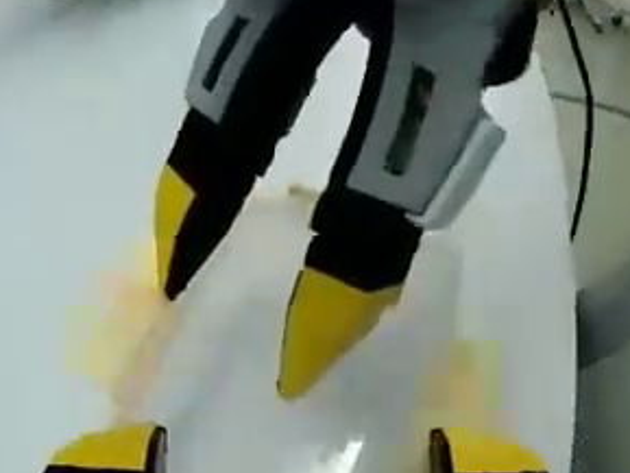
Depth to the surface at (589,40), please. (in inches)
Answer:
That's 87.4 inches.
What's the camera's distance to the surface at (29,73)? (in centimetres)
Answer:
Depth: 46.2 centimetres.
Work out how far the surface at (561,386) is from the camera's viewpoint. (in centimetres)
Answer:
Roughly 21.7 centimetres from the viewpoint.
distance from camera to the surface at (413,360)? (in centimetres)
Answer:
I'd estimate 23.4 centimetres.
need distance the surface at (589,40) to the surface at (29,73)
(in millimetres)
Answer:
Roughly 2826 millimetres in a straight line.
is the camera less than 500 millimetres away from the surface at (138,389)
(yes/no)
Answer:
Yes
